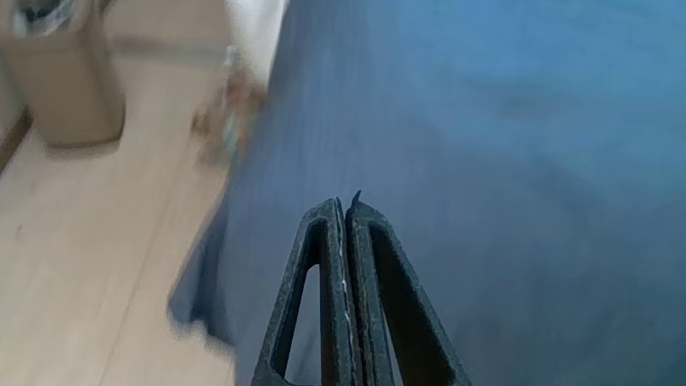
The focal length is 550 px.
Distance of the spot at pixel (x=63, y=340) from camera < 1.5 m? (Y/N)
Y

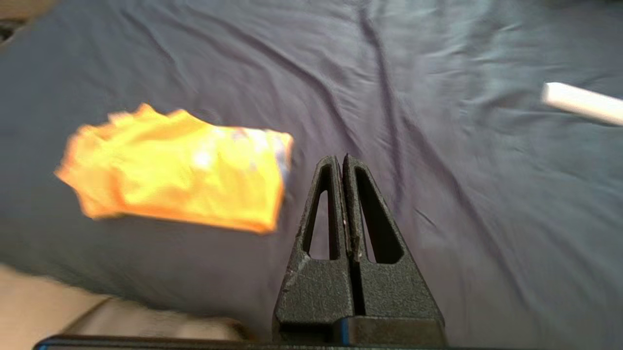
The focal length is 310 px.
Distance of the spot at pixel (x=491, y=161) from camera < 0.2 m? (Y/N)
N

